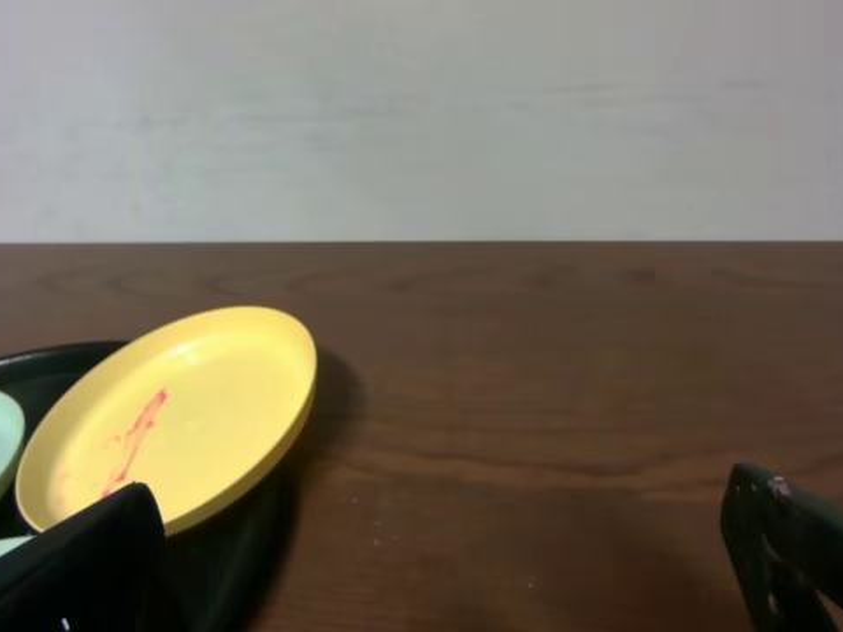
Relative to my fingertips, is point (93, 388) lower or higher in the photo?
higher
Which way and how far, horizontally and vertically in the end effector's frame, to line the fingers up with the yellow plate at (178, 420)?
left by 6.3in, then down by 5.6in
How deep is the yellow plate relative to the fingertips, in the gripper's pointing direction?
approximately 9.0in
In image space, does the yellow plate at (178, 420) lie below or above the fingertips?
above
